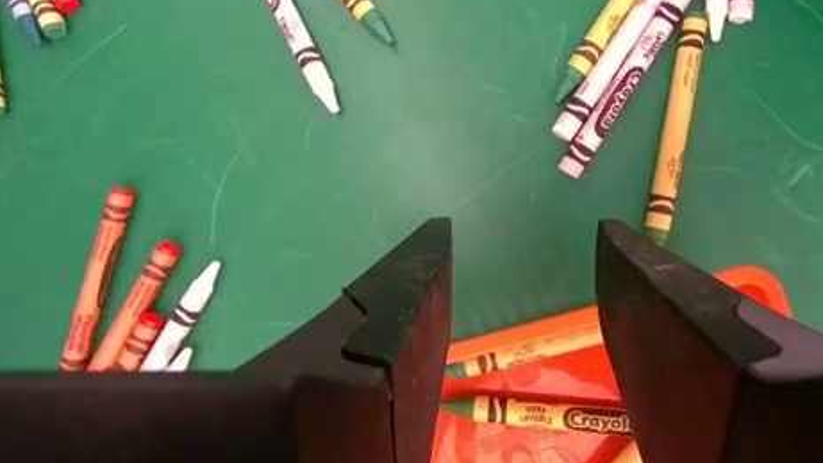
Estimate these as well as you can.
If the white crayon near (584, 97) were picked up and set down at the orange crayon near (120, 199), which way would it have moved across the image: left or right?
left
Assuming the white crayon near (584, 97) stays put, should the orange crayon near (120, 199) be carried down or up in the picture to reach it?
up
